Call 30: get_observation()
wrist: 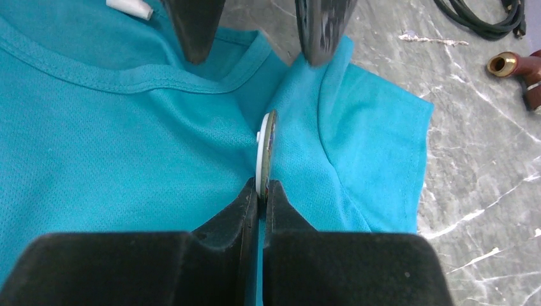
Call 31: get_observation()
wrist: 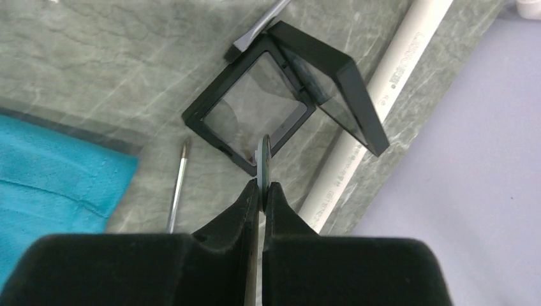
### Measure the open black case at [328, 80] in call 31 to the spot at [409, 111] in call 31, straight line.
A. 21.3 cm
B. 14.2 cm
A

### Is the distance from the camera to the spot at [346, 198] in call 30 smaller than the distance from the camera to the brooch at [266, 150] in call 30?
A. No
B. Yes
A

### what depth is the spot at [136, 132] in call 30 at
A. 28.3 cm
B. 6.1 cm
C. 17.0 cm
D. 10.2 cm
C

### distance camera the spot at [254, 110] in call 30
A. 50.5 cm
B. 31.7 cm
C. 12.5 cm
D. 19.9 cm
D

